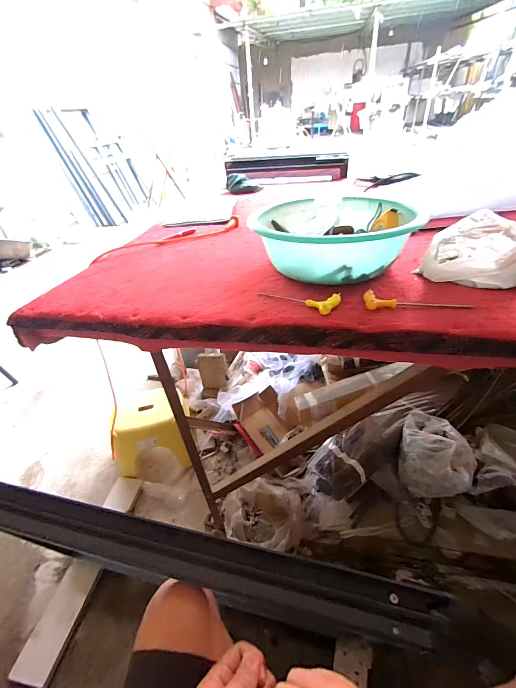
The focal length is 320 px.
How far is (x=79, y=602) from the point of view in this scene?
904 millimetres

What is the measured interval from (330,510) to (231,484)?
273mm

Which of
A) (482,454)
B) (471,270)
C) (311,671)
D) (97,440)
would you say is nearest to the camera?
(311,671)

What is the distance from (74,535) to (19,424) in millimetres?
1222

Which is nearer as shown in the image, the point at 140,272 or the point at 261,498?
the point at 140,272

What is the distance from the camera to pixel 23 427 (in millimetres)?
1473

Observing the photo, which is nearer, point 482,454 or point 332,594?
point 332,594

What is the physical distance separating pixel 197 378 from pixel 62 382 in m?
0.725

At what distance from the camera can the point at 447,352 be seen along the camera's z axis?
1.523 ft

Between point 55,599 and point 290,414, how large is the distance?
913 mm

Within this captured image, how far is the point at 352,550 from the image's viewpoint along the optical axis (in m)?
0.942

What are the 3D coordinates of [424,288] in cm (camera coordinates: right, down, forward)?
(28.0, -9.4, 53.5)

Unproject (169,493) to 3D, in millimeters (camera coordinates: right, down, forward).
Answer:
(-317, 536, 1136)

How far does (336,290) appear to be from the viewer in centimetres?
54.5

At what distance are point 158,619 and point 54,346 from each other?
5.171ft

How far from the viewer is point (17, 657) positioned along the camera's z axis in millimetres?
816

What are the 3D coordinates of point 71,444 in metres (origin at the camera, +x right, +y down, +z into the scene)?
(-0.837, 0.449, 1.424)

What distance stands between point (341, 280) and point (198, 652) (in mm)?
585

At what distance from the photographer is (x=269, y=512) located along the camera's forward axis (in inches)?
39.13

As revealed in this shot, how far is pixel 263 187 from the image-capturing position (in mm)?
1326

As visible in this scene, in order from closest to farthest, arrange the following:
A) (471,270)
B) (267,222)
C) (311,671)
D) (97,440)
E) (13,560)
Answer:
(311,671), (471,270), (267,222), (13,560), (97,440)

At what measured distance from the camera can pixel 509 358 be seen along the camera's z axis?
440 mm

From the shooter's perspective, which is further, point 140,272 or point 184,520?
point 184,520
